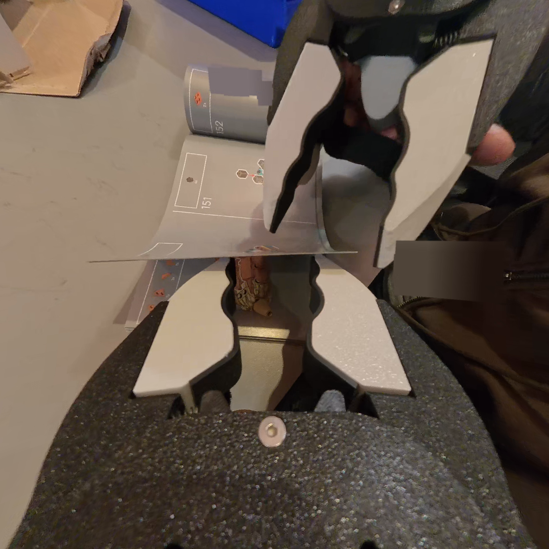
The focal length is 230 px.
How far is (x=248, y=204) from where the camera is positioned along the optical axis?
0.195 metres

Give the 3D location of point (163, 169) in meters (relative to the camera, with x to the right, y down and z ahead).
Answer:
(-0.099, -0.094, 0.205)

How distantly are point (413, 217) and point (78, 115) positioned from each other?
30.3cm

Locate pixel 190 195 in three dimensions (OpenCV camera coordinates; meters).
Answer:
(-0.070, -0.065, 0.191)

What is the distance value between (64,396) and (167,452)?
123mm

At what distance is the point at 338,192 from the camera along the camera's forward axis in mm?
220

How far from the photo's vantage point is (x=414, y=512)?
0.039m

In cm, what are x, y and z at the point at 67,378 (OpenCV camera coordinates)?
(-11.4, 5.7, 12.7)

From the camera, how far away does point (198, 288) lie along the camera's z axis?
3.89 inches

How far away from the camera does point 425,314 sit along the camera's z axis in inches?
11.24

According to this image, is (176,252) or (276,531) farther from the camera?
(176,252)

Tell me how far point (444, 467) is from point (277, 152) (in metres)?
0.133

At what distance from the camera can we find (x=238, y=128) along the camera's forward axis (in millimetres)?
212

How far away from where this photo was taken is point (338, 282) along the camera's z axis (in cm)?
10.2

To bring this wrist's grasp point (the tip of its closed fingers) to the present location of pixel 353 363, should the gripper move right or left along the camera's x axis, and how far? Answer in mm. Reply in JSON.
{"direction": "right", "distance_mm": 24}

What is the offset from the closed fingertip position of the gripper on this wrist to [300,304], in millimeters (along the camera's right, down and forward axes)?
(20, 31, 20)

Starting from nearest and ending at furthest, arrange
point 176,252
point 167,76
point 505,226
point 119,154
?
point 176,252 < point 119,154 < point 505,226 < point 167,76

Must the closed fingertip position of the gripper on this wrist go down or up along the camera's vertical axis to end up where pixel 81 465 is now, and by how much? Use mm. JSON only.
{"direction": "down", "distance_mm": 49}

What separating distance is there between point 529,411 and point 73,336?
0.311 m

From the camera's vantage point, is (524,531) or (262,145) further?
(262,145)

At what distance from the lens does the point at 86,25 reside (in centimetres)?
28.8

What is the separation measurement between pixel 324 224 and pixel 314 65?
10.6cm

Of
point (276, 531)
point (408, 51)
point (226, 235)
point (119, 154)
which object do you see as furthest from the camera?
point (119, 154)

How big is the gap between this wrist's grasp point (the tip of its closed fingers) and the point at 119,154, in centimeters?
18.0

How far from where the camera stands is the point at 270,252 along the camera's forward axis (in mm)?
138

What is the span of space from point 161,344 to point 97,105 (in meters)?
0.285

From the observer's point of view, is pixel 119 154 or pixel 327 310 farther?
pixel 119 154
